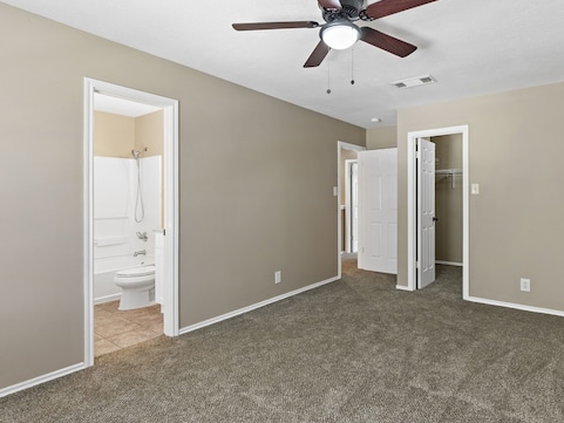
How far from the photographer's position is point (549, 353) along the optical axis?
2.77m

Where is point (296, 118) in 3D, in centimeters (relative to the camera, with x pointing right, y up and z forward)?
(19, 117, 467)

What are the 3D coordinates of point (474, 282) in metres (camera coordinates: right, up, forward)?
(2.24, -0.83, 4.19)

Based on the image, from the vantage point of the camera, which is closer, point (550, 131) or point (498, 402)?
point (498, 402)

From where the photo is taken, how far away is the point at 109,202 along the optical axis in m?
5.20

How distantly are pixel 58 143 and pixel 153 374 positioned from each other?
1712mm

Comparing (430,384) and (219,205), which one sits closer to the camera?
(430,384)

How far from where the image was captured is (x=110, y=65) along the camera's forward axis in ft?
9.47

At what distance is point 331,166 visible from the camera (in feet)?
17.3

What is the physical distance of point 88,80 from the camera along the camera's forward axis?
2.76 metres

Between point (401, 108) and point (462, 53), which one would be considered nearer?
point (462, 53)

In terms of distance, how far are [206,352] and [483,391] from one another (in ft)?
6.52

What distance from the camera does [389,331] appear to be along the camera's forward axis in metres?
3.35

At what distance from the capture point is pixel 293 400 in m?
2.25

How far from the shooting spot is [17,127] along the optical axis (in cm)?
244

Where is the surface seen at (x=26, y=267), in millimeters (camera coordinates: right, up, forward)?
(-1636, -361, 2502)

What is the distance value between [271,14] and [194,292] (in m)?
2.42

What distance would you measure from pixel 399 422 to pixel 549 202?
117 inches

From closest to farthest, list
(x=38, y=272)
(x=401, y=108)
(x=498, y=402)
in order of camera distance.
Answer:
(x=498, y=402) < (x=38, y=272) < (x=401, y=108)

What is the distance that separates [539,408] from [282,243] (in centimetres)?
292

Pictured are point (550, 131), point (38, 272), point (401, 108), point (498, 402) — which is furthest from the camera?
point (401, 108)

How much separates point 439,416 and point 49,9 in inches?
134

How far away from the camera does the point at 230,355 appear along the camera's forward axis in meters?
2.91
